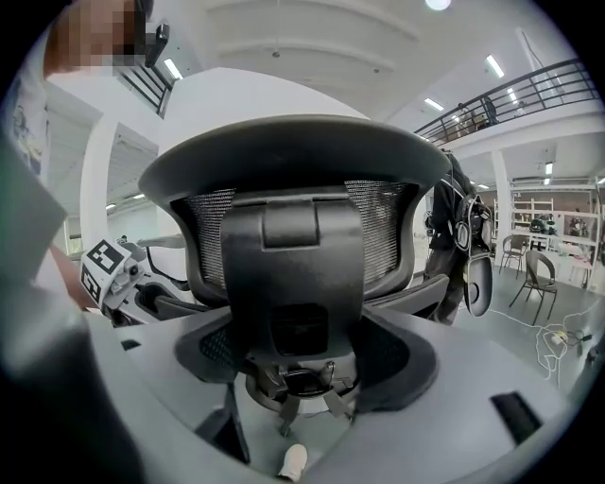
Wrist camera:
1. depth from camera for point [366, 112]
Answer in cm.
414.8 cm.
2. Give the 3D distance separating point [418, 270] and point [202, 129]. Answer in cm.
366.7 cm.
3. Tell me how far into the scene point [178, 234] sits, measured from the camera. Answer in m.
1.060 m.
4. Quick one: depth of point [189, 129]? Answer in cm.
127.6 cm.
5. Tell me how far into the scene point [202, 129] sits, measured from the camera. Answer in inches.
51.4 in.
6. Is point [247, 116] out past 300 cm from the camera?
No.
